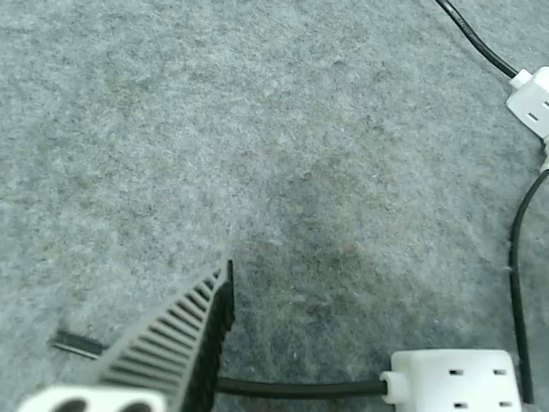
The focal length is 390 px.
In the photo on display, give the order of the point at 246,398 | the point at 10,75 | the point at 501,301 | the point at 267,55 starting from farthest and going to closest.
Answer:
the point at 267,55 → the point at 501,301 → the point at 10,75 → the point at 246,398

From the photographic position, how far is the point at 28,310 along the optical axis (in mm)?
142

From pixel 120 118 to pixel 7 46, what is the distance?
61 mm

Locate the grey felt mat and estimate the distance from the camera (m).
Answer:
[215,129], 0.190 m

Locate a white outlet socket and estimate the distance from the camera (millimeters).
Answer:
(455,387), 149 millimeters

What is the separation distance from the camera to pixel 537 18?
304 millimetres

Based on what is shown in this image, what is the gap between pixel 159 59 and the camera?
0.643 feet

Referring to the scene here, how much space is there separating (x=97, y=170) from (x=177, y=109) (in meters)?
0.048

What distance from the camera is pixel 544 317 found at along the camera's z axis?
19.8cm

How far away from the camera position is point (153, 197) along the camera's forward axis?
0.170m

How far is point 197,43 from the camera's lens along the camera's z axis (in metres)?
0.207

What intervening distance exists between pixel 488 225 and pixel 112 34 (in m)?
0.220

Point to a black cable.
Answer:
(300, 389)

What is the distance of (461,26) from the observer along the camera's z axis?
9.98 inches

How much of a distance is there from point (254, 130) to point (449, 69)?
145 mm

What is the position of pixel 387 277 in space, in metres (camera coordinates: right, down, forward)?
(0.054, 0.033, 0.183)

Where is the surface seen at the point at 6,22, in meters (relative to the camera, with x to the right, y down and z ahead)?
(-0.127, -0.087, 0.182)

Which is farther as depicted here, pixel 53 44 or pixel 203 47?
pixel 203 47

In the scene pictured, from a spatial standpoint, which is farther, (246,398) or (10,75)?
(10,75)

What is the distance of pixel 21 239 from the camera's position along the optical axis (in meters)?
0.151
